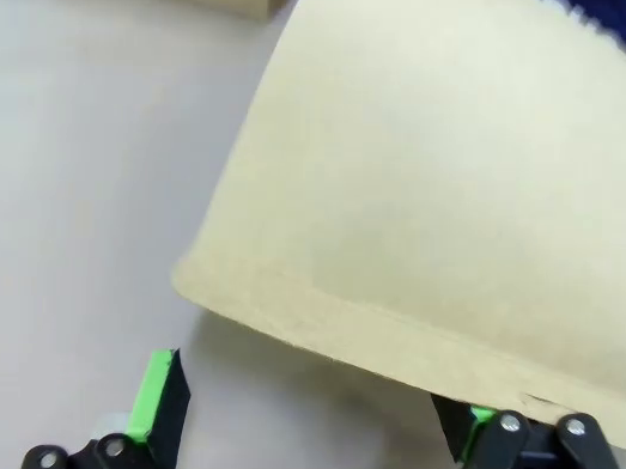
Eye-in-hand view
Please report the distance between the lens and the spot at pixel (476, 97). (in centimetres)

I'd estimate 15.4 centimetres.

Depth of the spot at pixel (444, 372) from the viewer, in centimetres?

Approximately 12.5 centimetres.

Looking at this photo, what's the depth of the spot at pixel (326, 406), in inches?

The camera is 7.0 inches from the spot at pixel (326, 406).

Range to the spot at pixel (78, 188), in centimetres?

I'd say 20.2 centimetres.

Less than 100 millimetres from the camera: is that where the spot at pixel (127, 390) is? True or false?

false

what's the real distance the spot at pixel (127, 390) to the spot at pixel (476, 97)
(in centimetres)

Best guess: 18.7 centimetres.

